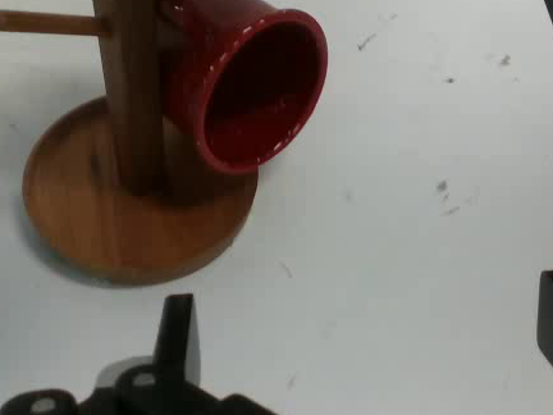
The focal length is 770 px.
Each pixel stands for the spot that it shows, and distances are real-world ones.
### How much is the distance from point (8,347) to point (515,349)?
Just about 283 mm.

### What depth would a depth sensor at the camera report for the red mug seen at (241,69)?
Around 494 mm.

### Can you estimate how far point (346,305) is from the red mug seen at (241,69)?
163 mm or so.

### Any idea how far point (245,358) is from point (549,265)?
Somewhere around 192 mm.

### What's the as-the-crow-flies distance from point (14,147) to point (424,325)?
Roughly 291 mm in a straight line.

